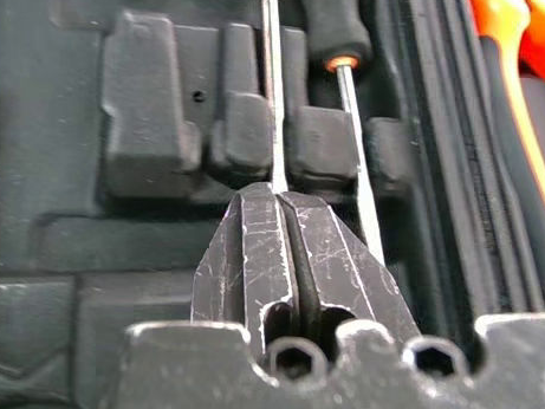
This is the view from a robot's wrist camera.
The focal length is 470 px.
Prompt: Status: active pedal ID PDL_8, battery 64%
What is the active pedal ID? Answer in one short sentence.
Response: The active pedal ID is PDL_8.

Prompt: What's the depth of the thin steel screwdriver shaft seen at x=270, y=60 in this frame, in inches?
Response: ~5.0 inches

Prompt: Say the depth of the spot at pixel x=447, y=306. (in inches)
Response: ~4.7 inches

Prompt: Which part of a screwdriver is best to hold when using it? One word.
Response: Handle

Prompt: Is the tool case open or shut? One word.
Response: Open

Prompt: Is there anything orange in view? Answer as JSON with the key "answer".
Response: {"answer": "yes"}

